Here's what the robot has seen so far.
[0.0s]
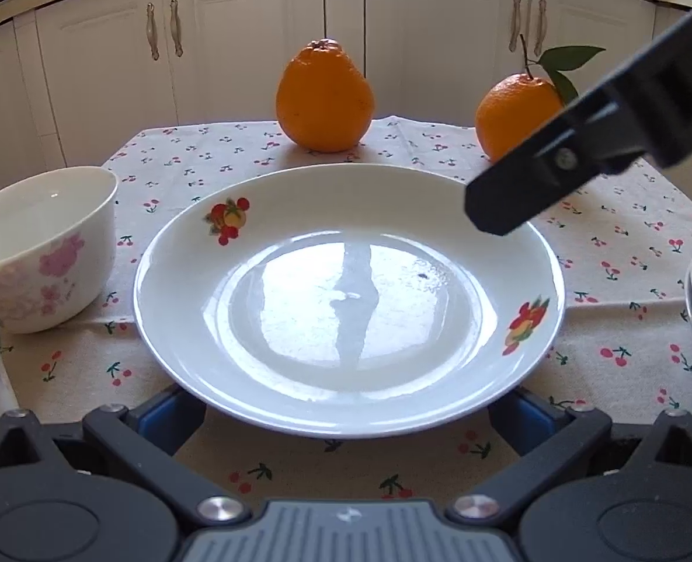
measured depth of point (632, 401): 153 millimetres.
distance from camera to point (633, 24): 772 millimetres.
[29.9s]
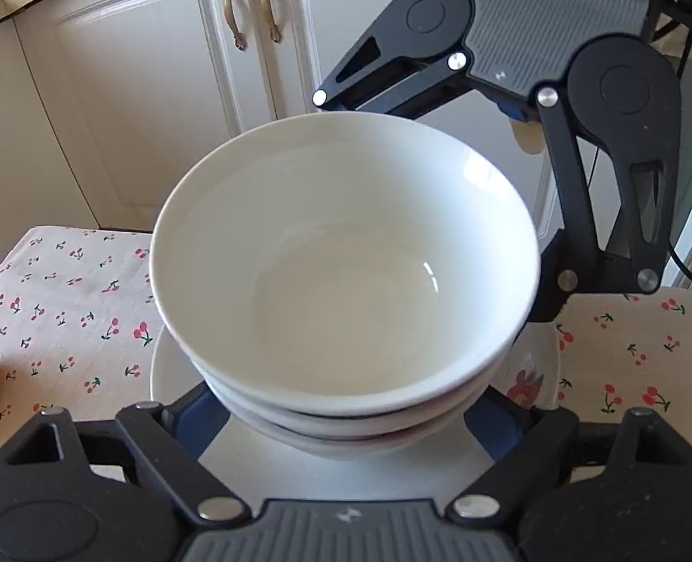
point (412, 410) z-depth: 94 millimetres.
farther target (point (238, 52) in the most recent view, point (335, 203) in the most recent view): Point (238, 52) in the most recent view.
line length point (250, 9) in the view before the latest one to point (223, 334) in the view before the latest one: 904 millimetres.
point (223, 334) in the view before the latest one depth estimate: 175 millimetres.
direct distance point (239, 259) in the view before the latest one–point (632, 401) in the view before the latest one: 195 millimetres.
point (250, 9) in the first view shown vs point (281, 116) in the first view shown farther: Point (250, 9) in the first view shown.
